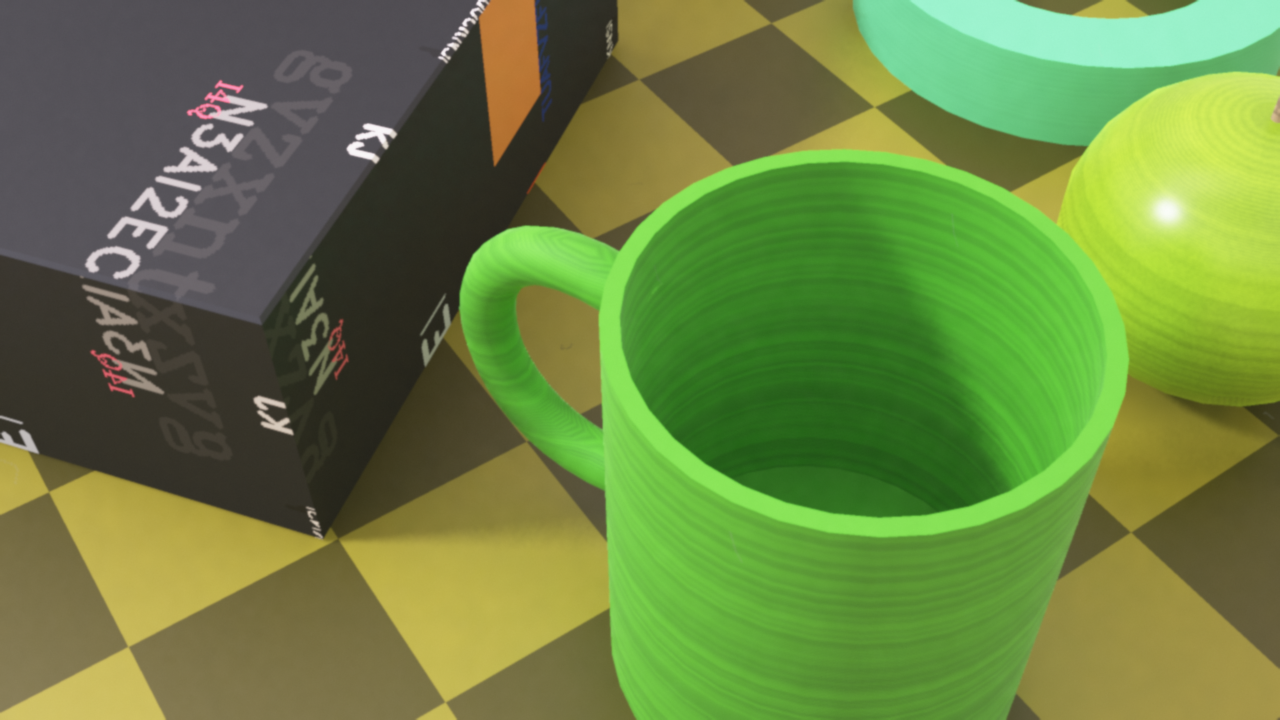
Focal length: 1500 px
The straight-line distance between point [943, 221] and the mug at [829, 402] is 53 millimetres.
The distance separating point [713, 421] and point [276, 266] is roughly 84 millimetres.
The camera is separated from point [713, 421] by 281 millimetres.
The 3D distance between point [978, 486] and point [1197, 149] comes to 75 millimetres.
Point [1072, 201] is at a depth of 300 millimetres.
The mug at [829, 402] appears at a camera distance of 284 millimetres.
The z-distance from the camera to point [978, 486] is 276 millimetres.
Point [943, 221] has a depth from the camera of 243 millimetres.
